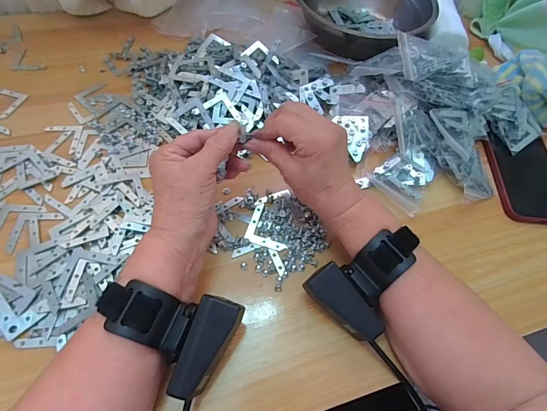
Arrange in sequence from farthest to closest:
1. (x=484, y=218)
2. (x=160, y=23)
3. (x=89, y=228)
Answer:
(x=160, y=23) → (x=484, y=218) → (x=89, y=228)

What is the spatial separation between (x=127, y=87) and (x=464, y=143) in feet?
1.429

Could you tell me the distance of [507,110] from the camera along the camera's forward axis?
410mm

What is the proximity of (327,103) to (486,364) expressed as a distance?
32.4cm

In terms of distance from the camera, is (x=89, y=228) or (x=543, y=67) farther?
(x=543, y=67)

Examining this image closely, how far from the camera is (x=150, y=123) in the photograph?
406mm

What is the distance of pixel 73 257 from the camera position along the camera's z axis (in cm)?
31.6

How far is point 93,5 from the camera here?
20.15 inches

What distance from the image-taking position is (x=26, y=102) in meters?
0.425

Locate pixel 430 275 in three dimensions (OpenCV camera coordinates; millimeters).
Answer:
(128, 56, 265)

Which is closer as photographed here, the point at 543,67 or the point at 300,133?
the point at 300,133

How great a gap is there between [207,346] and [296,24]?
47.3 centimetres

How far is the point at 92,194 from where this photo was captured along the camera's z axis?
1.166ft

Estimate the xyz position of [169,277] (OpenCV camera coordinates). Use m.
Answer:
(-0.076, 0.053, 0.247)

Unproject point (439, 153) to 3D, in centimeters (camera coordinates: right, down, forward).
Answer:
(20.0, -6.2, 38.3)

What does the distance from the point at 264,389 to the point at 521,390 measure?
0.615 feet

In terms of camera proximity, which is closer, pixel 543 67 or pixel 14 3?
pixel 543 67

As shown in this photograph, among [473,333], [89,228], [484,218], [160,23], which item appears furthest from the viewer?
[160,23]

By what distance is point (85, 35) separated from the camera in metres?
0.500

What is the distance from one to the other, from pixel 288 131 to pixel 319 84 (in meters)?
0.193

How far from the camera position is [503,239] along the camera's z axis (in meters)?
0.354

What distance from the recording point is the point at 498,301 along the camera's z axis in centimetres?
32.7

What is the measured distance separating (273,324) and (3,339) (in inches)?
8.79
